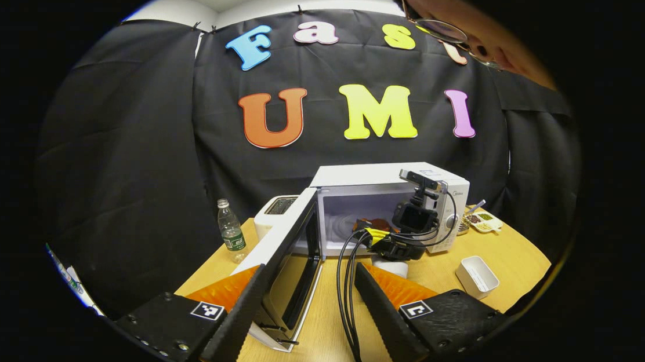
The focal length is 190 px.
Prompt: The surface at (329,136): more than 1000 mm from the lens or not?
Response: no

Prompt: How much deeper does the surface at (173,199) sit in the image than the surface at (430,285) (millimetres)? Tell me briefly.
Response: The surface at (173,199) sits 283 mm further back.

Prompt: In this picture, how far from the camera is the surface at (245,165) (millimetres)? Tell me briefly.
Response: About 759 mm from the camera.

Prompt: Which object, the surface at (217,290) or the surface at (243,72), has more distance to the camera? Tell me briefly.
Response: My answer is the surface at (243,72).

Prompt: Check whether the distance from the camera to the surface at (195,133) is below 290 mm.
Response: no

Prompt: How far apart, point to point, are the surface at (173,199) and the surface at (245,165) (millimetres)? Tell me briefly.
Response: Somewhere around 370 mm.

Prompt: In the actual world, the surface at (195,133) is how far from the surface at (243,72) (millimetres)? Tell me briefly.
Response: roughly 398 mm

